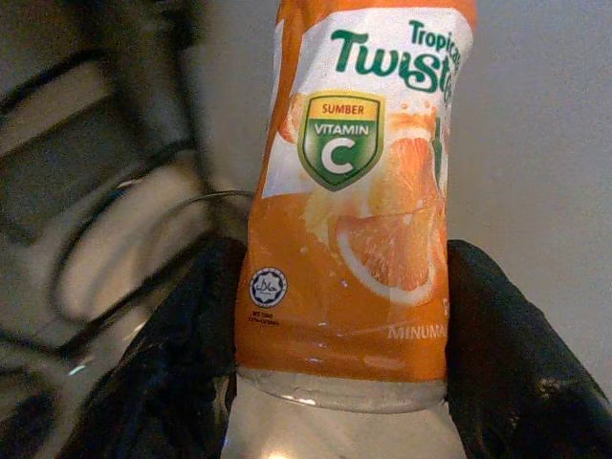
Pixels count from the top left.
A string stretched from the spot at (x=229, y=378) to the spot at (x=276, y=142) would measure 49 mm.
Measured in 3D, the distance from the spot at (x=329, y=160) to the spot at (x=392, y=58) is 26 mm.
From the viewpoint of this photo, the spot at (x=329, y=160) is 78 mm away.
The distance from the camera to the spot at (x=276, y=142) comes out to 85 mm.
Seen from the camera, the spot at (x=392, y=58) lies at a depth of 82 mm.
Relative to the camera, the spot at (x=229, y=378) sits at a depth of 74 mm.
